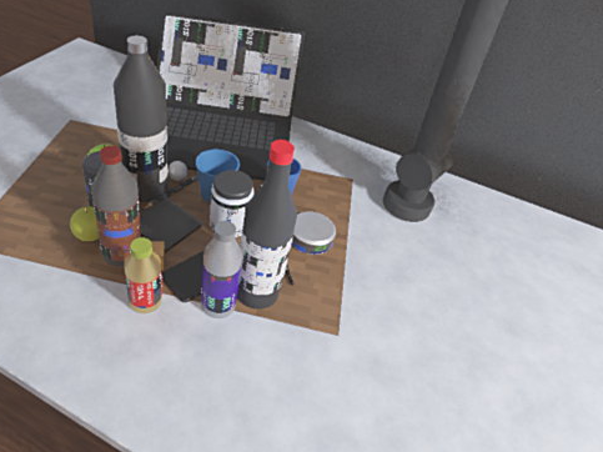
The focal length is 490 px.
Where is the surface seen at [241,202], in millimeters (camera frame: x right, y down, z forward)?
(-105, -41, 846)

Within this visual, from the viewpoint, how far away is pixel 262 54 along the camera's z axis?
1.155 metres

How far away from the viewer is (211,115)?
115.5 cm

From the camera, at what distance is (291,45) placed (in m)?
1.156

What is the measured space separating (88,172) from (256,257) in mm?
332

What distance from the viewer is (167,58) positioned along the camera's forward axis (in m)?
1.141

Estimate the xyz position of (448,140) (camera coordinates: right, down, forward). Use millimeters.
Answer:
(261, -155, 917)

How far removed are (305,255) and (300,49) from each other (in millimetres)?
533

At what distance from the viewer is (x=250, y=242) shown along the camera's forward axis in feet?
2.324

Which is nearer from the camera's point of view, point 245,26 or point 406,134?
point 245,26

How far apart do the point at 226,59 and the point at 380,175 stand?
0.453 metres

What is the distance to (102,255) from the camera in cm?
81.2

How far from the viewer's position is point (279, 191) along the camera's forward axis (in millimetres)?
658

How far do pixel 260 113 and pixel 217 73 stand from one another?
13.9cm

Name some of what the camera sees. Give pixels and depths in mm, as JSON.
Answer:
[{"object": "can", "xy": [313, 234], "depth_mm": 904}, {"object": "bottle", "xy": [115, 207], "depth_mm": 720}]

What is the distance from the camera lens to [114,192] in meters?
0.706
